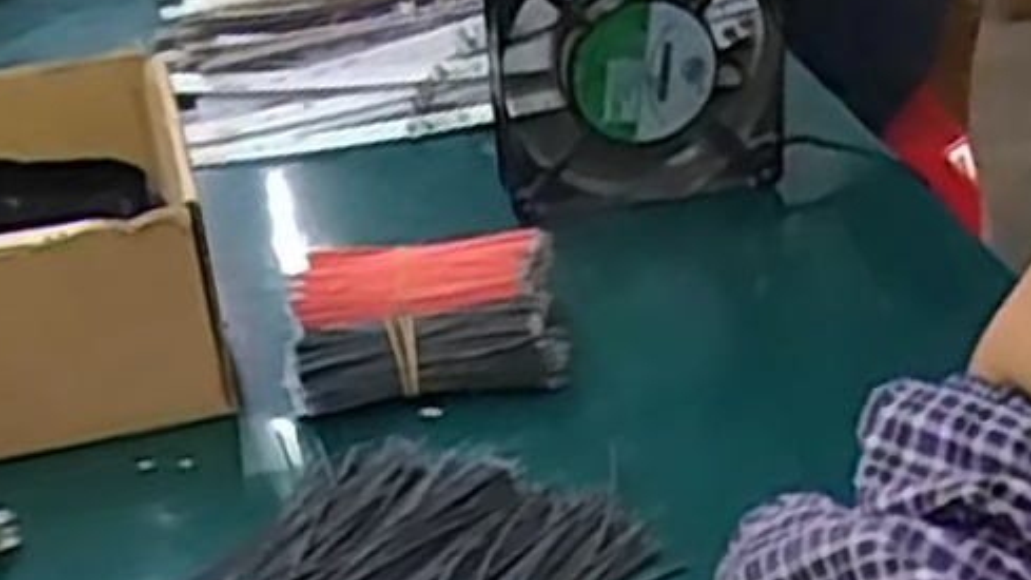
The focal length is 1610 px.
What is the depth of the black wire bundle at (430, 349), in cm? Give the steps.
Endpoints: (290, 374), (569, 339)
True span ≈ 9.9 cm
Span in the image = sqrt((569 - 290)^2 + (374 - 339)^2) = 281 px
Depth = focal length * true span / span in the image = 1610 * 9.9 / 281 = 56.7 cm
